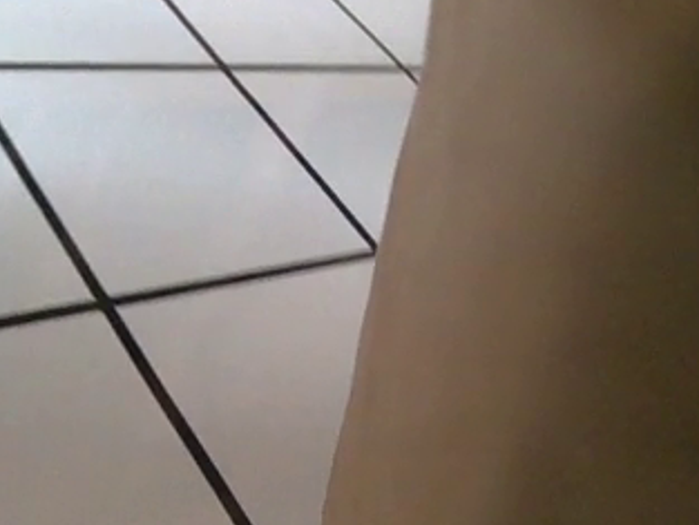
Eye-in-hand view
Operator: the camera and the cardboard seen at (x=662, y=342) less than 70 mm apart? (yes/no)
Robot: yes
Operator: What's the distance from my viewpoint to the surface at (x=52, y=459)?
Robot: 179 mm
Operator: What's the as-the-crow-flies distance from the surface at (x=358, y=99) to the cardboard seen at (x=662, y=342)?
Robot: 321 mm
